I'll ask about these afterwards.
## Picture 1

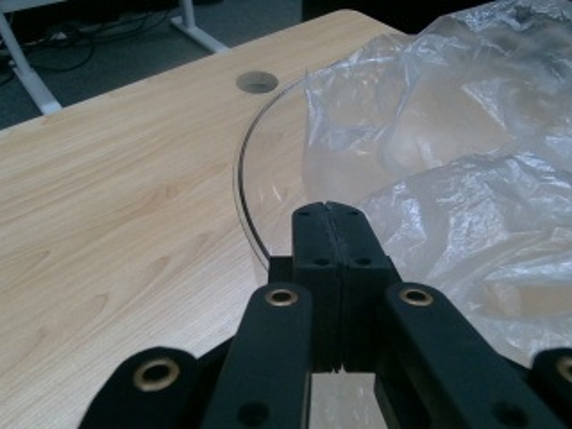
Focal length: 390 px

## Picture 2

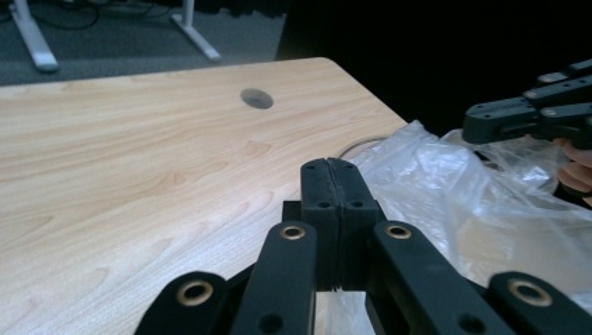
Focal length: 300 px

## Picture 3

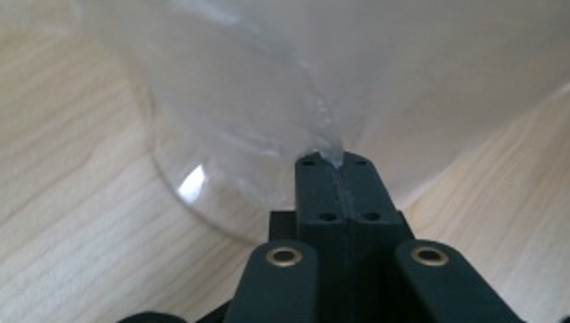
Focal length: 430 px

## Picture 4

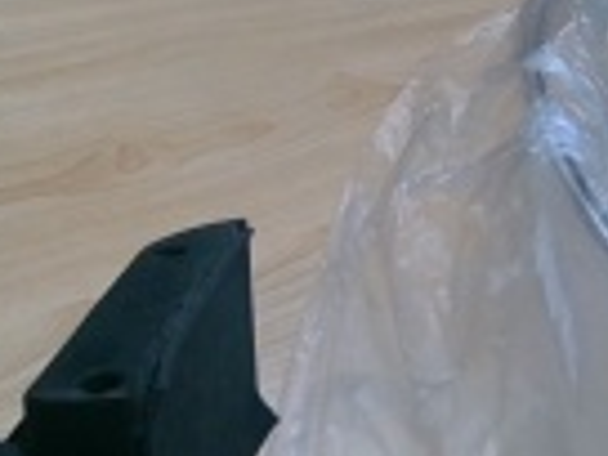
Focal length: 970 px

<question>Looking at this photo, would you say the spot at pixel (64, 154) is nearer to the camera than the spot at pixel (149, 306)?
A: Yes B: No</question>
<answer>B</answer>
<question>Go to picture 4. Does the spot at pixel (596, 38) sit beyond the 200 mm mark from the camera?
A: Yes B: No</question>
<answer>B</answer>
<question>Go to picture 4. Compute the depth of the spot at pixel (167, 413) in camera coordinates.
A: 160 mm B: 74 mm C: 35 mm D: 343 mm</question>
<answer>B</answer>
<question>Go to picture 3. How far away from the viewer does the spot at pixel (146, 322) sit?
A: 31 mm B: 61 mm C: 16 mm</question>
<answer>B</answer>
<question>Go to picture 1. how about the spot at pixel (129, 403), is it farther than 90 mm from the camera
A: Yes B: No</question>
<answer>B</answer>
